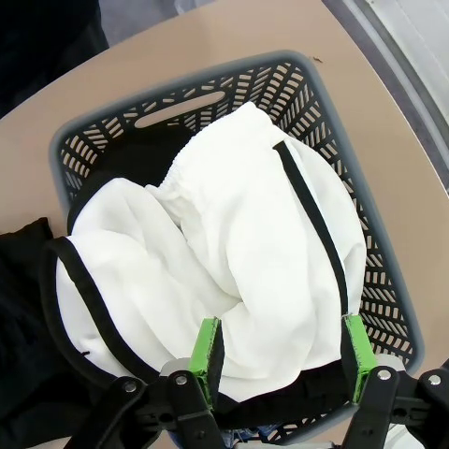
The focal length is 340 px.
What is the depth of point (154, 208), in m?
0.190
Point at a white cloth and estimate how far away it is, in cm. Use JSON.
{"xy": [220, 242], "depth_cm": 20.5}
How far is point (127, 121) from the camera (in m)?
0.250
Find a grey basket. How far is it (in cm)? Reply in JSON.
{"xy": [280, 81], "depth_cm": 28.9}
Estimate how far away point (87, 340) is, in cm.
15.4
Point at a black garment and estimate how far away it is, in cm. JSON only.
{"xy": [35, 399], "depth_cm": 25.8}
